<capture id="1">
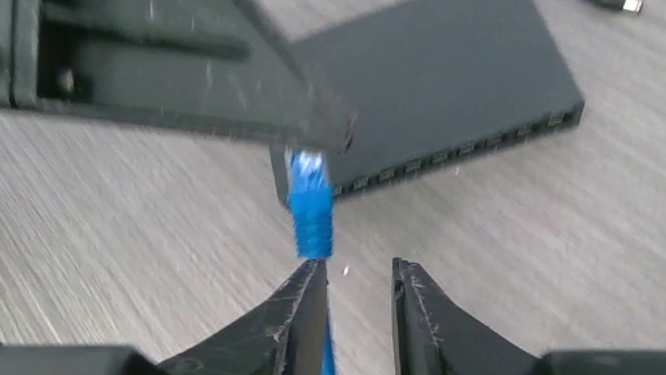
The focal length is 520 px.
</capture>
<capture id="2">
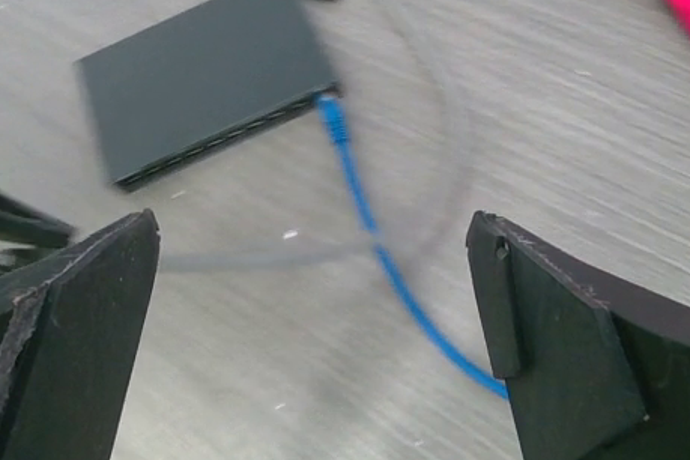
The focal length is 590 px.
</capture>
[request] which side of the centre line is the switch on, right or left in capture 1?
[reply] Right.
